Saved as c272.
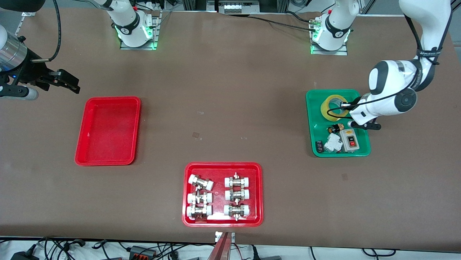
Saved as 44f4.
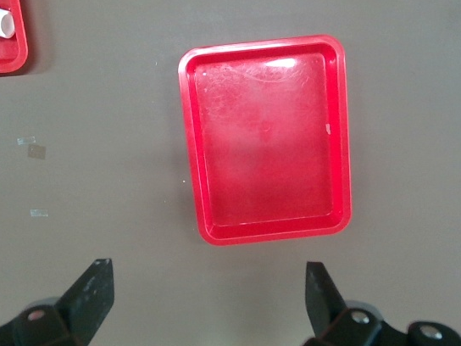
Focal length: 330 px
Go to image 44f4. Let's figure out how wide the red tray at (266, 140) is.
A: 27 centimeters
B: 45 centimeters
A
